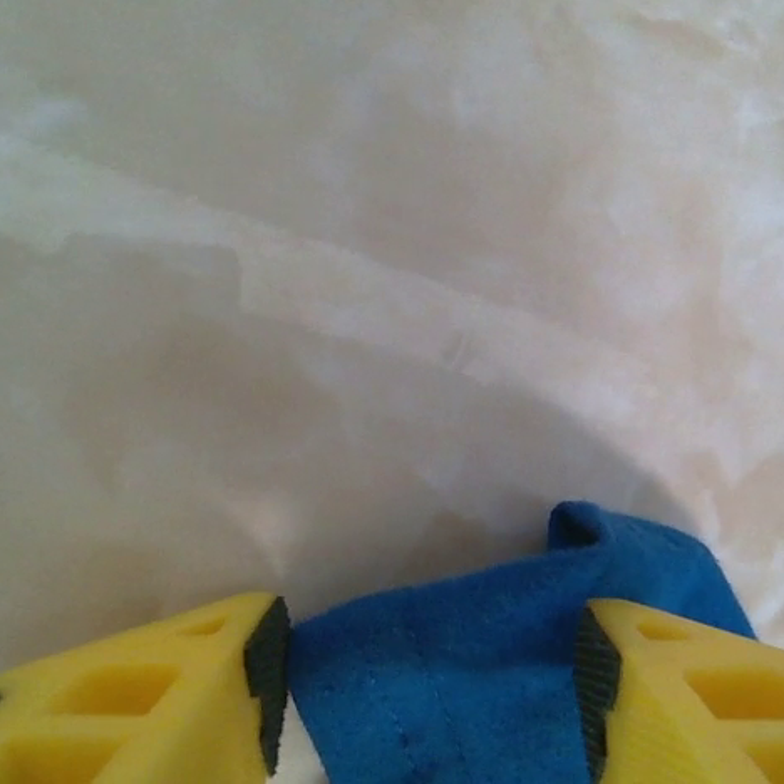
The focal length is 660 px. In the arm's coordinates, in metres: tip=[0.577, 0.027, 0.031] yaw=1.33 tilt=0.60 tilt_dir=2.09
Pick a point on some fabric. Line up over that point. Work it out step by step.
Fabric: pixel (441, 682)
Where the gripper would land: (433, 628)
Error right in the image ~ 0.001 m
Error up in the image ~ -0.008 m
Image right, in the arm's axes = (cos(yaw), sin(yaw)) = (cos(1.33), sin(1.33)) = (0.238, 0.971)
Image up, in the arm's axes = (-sin(yaw), cos(yaw)) = (-0.971, 0.238)
Move = error right * image right + error up * image up = 0.001 * (0.238, 0.971) + (-0.008) * (-0.971, 0.238) = (0.008, -0.001) m
New position = tip + move = (0.577, 0.027) + (0.008, -0.001) = (0.585, 0.026) m
Length of the move = sqrt(0.008**2 + (-0.001)**2) = 0.008 m
Lined up already (within 0.02 m)? 0.008 < 0.02, so yes
